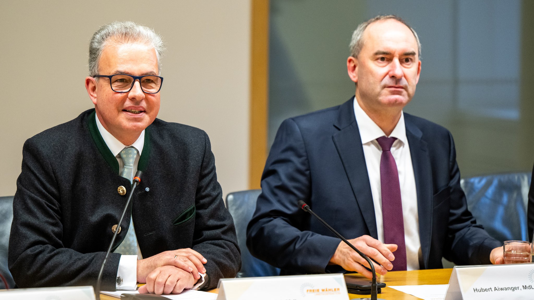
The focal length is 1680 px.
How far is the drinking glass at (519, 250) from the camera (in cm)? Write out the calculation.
Edge pixels: (503, 252), (530, 252)
Real span ~ 5.6 cm
Apparent span = 530 - 503 = 27 px
Distance from the camera = focal length * real span / apparent span = 1680 * 5.6 / 27 = 348.4 cm
